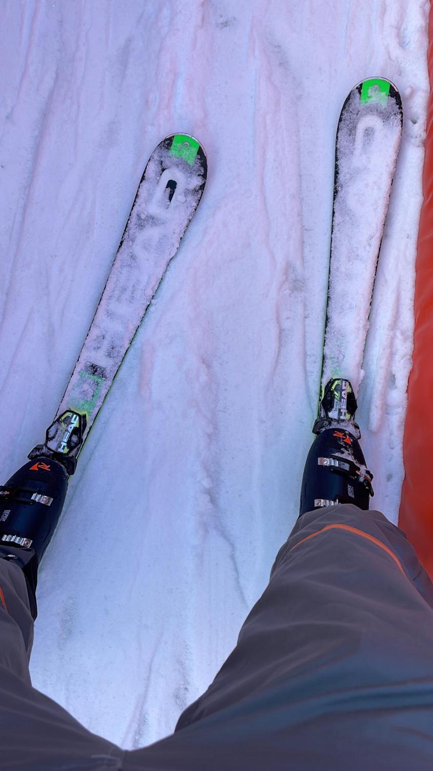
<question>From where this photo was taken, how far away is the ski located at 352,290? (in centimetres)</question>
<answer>98.5 centimetres</answer>
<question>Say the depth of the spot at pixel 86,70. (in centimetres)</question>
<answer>103.5 centimetres</answer>
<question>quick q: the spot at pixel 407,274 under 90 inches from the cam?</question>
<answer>Yes</answer>
